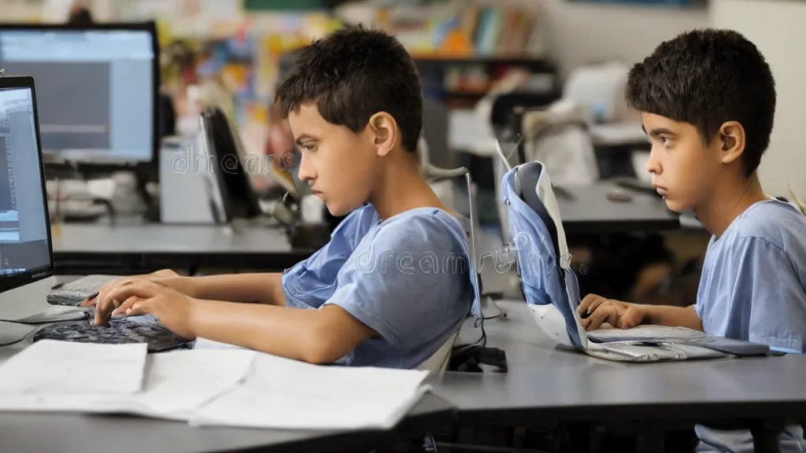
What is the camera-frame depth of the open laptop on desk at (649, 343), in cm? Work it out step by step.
Opposite edges: (498, 142), (760, 354)
Actual span across the view ≈ 39.3 cm
Apparent span = √((760 − 498)² + (354 − 142)²) = 337 px
Focal length ≈ 1860 px
Depth = focal length × actual span / apparent span = 1860 × 39.3 / 337 = 216.9 cm
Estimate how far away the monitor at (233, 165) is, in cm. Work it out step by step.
Opposite edges: (208, 107), (243, 218)
Actual span across the view ≈ 19.4 cm
Apparent span = √((243 − 208)² + (218 − 107)²) = 116 px
Depth = focal length × actual span / apparent span = 1860 × 19.4 / 116 = 311.1 cm
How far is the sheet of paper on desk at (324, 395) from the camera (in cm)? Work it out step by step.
Opposite edges: (190, 422), (427, 372)
Actual span across the view ≈ 25.3 cm
Apparent span = √((427 − 190)² + (422 − 372)²) = 242 px
Depth = focal length × actual span / apparent span = 1860 × 25.3 / 242 = 194.5 cm
